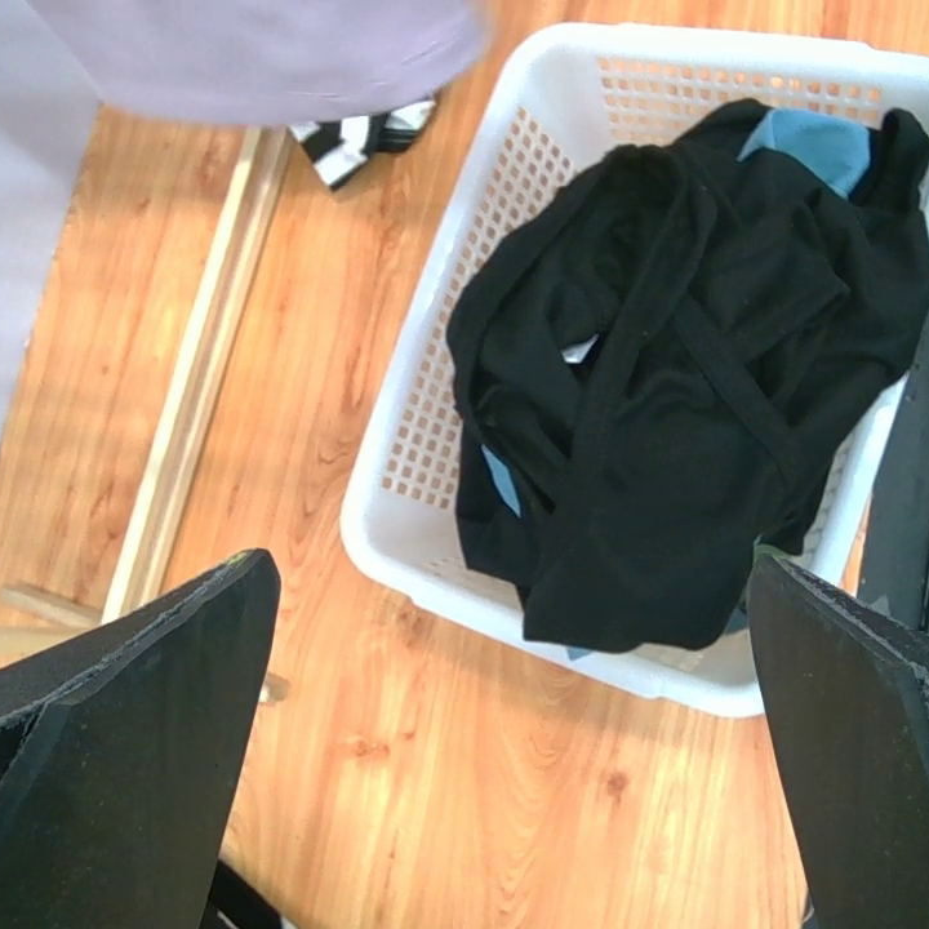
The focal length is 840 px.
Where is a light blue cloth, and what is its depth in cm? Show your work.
Location: (822, 139)
Edge pixels: (758, 126), (868, 166)
Apparent span = √((868 − 758)² + (166 − 126)²) = 117 px
True span ≈ 6.2 cm
Depth = focal length × true span ÷ apparent span = 840 × 6.2 ÷ 117 = 44.5 cm
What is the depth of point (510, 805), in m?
0.527
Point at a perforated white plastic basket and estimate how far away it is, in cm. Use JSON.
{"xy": [604, 85], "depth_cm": 51.5}
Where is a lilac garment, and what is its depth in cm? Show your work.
Location: (249, 62)
Edge pixels: (80, 62), (472, 62)
Apparent span = 472 − 80 = 392 px
True span ≈ 24.3 cm
Depth = focal length × true span ÷ apparent span = 840 × 24.3 ÷ 392 = 52.1 cm
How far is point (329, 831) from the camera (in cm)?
56.3
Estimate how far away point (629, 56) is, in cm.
48.7
